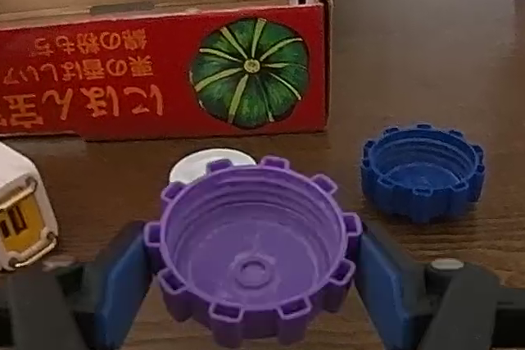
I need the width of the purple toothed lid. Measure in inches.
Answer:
About 1.7 in.
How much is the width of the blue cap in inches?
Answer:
About 2.0 in.
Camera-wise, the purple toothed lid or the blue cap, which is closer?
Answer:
The purple toothed lid.
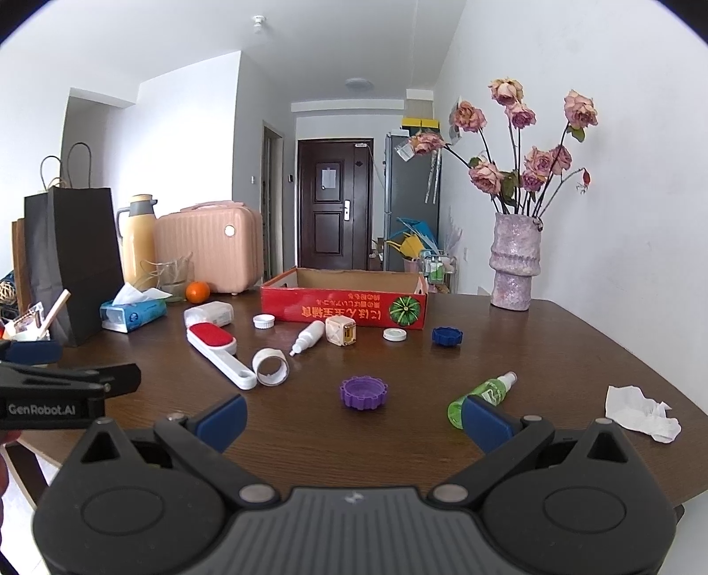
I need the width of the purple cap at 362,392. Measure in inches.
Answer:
About 2.1 in.
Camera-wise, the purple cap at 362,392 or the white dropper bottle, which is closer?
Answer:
The purple cap.
